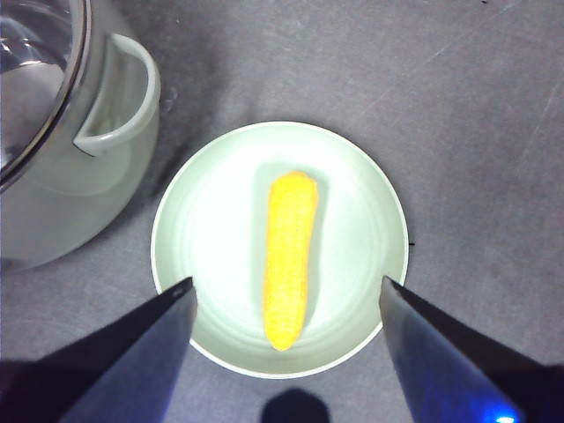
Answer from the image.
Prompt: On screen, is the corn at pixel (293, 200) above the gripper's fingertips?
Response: yes

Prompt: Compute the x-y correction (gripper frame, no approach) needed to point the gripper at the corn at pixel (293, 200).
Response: right by 3 mm, down by 30 mm

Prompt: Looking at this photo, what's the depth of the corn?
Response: 302 mm

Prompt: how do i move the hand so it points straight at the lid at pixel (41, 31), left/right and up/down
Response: left by 205 mm, up by 92 mm

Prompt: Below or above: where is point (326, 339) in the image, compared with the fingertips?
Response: below

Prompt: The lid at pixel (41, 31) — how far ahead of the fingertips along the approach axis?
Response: 247 mm

